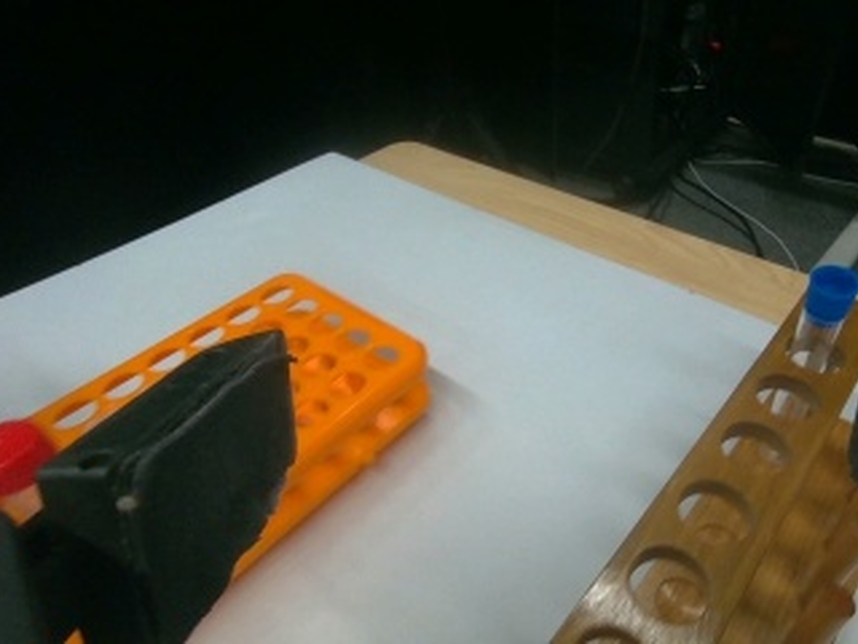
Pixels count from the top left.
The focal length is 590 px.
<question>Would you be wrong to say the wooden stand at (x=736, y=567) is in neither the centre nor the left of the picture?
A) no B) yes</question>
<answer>A) no</answer>
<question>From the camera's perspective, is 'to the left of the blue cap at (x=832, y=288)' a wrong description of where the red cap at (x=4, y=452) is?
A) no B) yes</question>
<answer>A) no</answer>
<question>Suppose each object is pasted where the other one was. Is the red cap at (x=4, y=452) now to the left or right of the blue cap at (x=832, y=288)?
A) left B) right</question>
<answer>B) right</answer>
